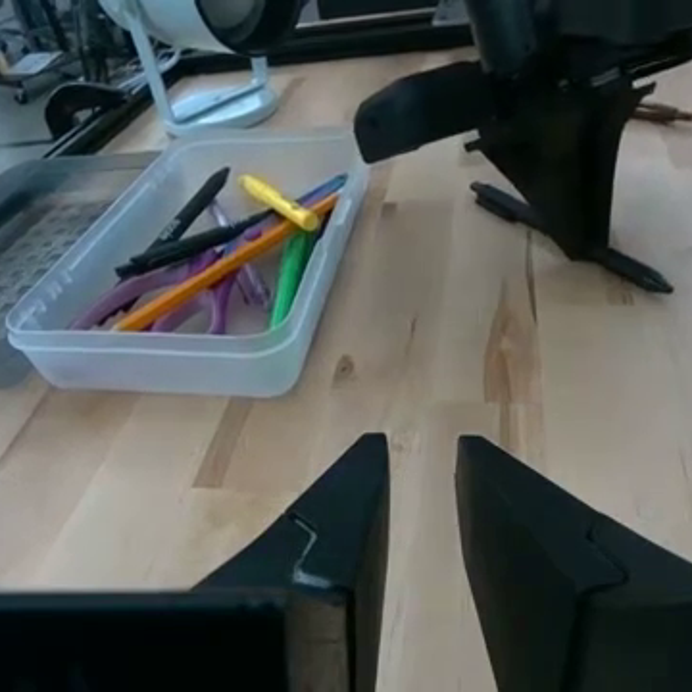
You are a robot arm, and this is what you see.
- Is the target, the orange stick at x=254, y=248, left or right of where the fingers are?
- Left, no doubt.
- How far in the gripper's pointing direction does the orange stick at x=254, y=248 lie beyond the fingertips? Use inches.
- 8.6 in.
